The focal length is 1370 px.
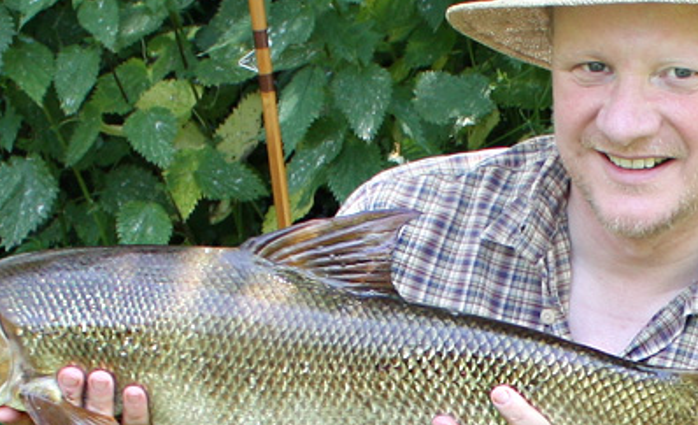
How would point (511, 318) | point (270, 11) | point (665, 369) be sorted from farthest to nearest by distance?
point (270, 11) > point (511, 318) > point (665, 369)

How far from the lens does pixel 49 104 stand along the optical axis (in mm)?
3808

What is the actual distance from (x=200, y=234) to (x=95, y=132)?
1.66 ft

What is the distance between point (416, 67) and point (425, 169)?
123 centimetres

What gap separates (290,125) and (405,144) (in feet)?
1.25

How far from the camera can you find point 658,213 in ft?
7.10

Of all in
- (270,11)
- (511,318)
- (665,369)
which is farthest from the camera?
(270,11)

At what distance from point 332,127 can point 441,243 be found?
117 cm

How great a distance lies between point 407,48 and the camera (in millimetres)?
3655

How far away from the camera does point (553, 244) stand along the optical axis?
2372mm

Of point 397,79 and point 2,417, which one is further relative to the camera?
point 397,79

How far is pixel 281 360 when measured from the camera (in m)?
1.94

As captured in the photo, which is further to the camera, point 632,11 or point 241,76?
point 241,76

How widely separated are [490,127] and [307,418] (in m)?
1.87

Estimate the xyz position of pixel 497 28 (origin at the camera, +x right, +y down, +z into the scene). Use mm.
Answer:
(275, -340, 2530)

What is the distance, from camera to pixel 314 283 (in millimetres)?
1959

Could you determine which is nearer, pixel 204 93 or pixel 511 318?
pixel 511 318

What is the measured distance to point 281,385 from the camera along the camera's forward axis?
1939 millimetres

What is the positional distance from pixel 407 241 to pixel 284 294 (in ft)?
1.61

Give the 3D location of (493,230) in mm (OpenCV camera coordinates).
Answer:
(251, 32, 2368)

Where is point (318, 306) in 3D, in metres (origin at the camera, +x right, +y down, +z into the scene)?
(-0.04, 0.13, 1.94)

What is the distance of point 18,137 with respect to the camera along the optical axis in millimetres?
4105

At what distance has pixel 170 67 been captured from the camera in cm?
371
